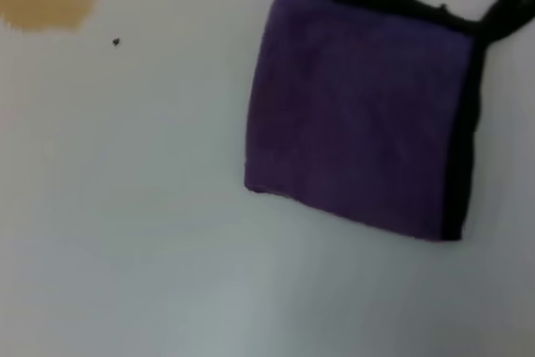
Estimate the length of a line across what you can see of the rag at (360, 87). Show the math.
Real size ≈ 11.7 cm
Endpoints: (258, 60), (478, 119)
Size in the image = √((478 - 258)² + (119 - 60)²) = 228 px
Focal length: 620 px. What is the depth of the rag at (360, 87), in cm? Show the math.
Depth = focal length × real size / size in the image = 620 × 11.7 / 228 = 31.8 cm
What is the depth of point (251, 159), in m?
0.326
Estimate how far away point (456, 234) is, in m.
0.321
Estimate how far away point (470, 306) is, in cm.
32.0
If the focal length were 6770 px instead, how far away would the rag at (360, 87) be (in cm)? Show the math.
Depth = focal length × real size / size in the image = 6770 × 11.7 / 228 = 347.4 cm
